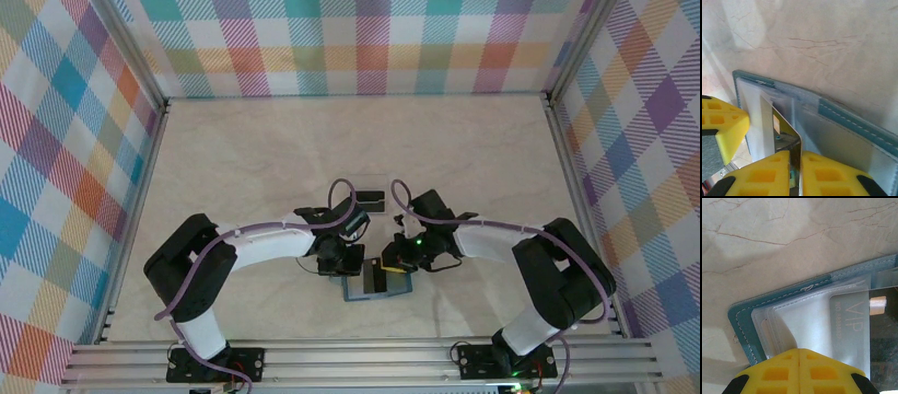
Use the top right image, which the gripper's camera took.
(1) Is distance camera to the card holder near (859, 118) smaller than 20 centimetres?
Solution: Yes
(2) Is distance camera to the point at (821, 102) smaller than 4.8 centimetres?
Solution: No
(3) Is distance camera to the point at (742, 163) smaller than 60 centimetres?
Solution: Yes
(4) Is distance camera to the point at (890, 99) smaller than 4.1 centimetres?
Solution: No
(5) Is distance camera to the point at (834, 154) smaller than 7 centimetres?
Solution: No
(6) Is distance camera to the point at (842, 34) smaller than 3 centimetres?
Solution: No
